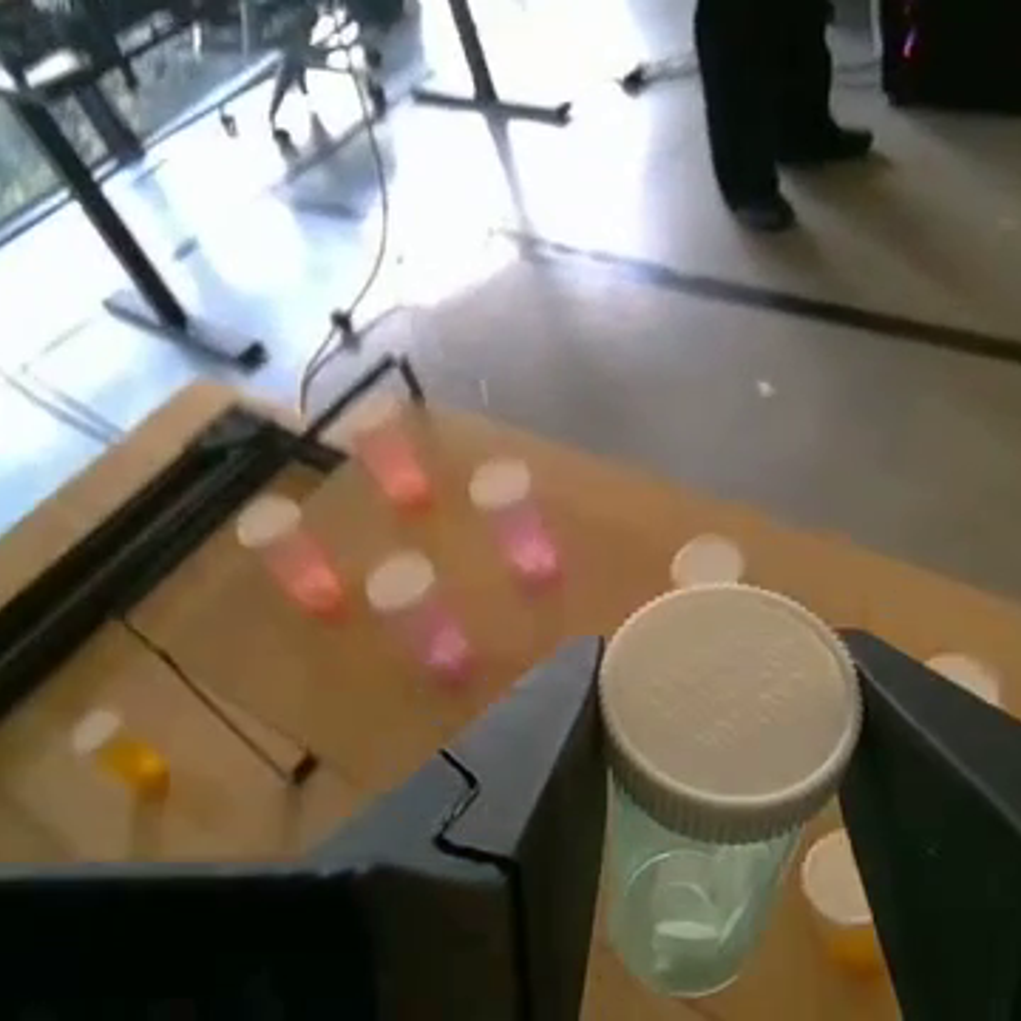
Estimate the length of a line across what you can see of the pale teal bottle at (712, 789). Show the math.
True size ≈ 2.1 cm
Endpoints: (614, 793), (835, 785)
Size in the image = √((835 − 614)² + (793 − 785)²) = 221 px
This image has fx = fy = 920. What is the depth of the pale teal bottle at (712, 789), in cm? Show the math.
Distance = focal length × true size ÷ size in the image = 920 × 2.1 ÷ 221 = 8.7 cm
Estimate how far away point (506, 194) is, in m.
2.809
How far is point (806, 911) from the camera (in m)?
0.330
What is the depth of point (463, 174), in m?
2.966
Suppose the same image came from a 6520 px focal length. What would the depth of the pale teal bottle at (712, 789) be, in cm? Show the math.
Distance = focal length × true size ÷ size in the image = 6520 × 2.1 ÷ 221 = 62.0 cm
